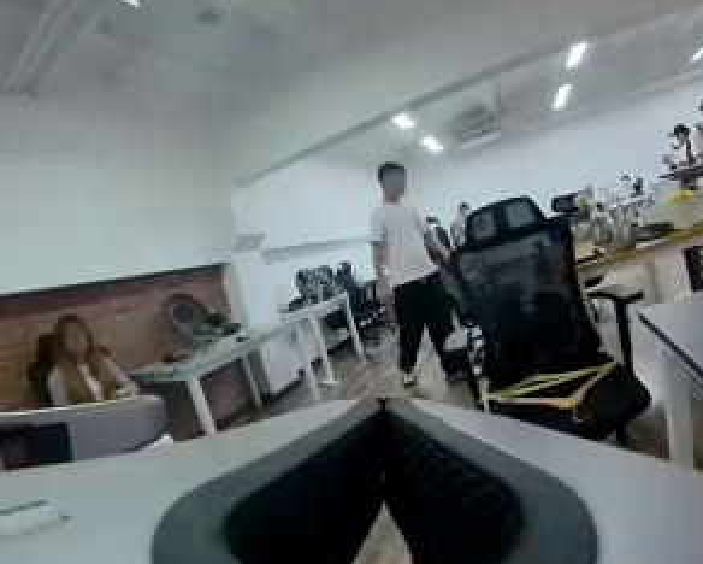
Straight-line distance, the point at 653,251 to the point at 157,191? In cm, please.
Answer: 347.1 centimeters
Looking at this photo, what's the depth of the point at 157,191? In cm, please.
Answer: 289.3 centimeters
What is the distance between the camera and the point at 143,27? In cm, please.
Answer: 220.3 centimeters
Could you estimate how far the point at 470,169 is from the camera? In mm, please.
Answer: 5680 millimeters
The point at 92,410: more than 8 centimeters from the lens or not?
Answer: yes
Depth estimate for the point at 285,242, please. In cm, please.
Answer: 433.0 centimeters
